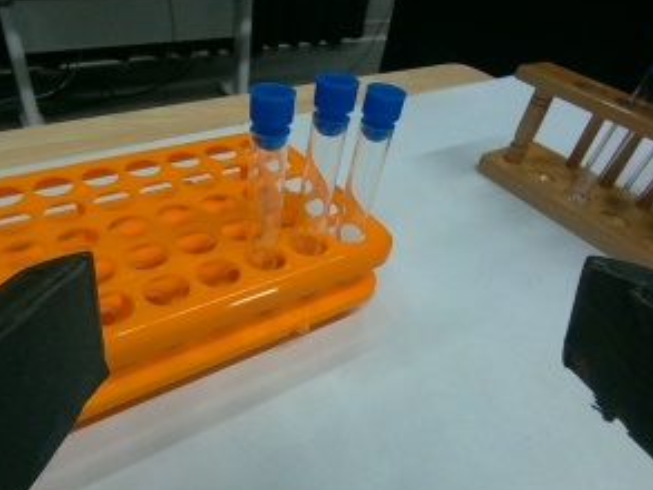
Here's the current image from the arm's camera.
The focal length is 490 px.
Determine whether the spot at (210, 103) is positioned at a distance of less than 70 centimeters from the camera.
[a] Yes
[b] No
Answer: a
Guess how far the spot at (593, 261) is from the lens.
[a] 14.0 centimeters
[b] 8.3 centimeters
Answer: b
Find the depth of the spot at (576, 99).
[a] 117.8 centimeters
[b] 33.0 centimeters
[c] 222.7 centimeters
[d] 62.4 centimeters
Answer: b
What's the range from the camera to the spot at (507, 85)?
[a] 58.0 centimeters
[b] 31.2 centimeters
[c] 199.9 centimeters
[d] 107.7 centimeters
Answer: a
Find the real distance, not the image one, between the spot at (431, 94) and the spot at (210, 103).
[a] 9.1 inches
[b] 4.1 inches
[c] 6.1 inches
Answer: a
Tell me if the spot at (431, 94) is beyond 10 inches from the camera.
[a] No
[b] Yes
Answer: b
